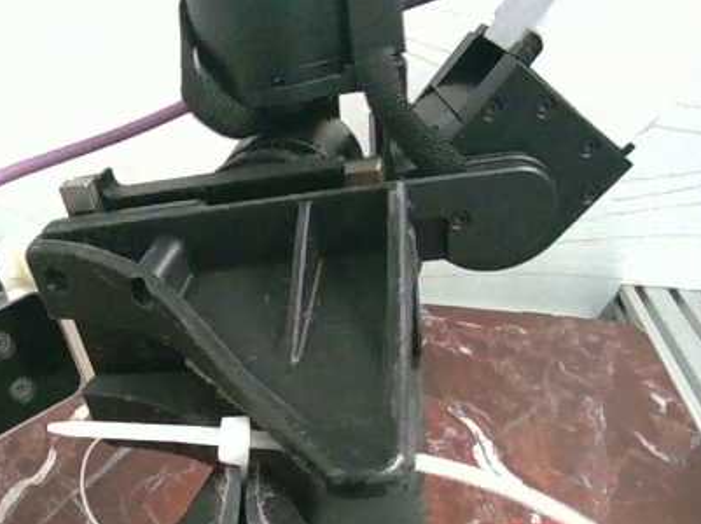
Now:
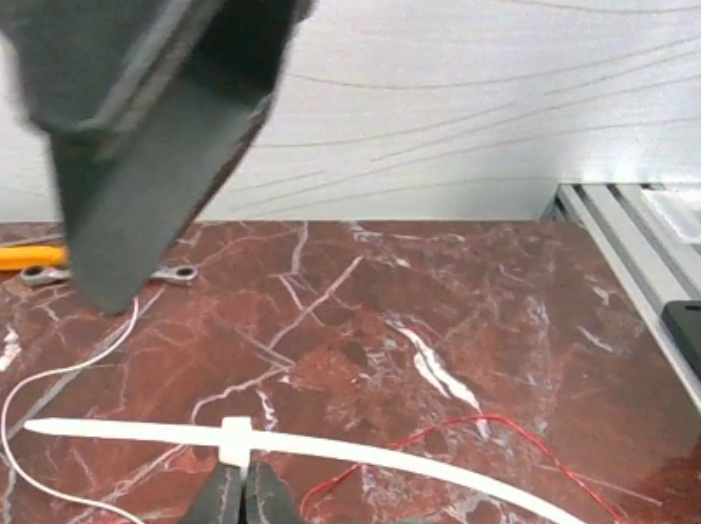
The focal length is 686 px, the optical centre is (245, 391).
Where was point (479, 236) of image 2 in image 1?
[541, 331]
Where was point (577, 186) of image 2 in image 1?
[639, 288]
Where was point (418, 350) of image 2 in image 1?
[477, 440]
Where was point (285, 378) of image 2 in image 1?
hidden
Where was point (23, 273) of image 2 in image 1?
hidden
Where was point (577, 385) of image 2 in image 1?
[631, 491]
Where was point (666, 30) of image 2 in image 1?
out of view
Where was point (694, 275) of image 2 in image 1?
out of view
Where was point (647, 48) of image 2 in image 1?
out of view
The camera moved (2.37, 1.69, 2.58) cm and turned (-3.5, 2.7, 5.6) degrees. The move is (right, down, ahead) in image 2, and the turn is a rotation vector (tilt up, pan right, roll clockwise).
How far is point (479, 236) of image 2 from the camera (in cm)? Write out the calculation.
Match in image 1: (541, 331)
Lens distortion: small
Corrected for the turn = (541, 331) rotated by (3.5, -2.7, -5.6) degrees = (497, 263)
Parallax in y = 263 - 236 = 27 px
Pixels from centre = 263 - 391 = -128 px
Depth = (focal length × move down - pixels from centre × move ahead) / parallax = (686 × 1.69 - (-128) × 2.58) / 27 = (1159.34 - (-330.24)) / 27 = 1489.58 / 27 = 55.2 cm
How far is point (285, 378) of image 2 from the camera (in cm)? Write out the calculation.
Match in image 1: hidden, so can't triangulate
Estimated depth ≈ 41.9 cm
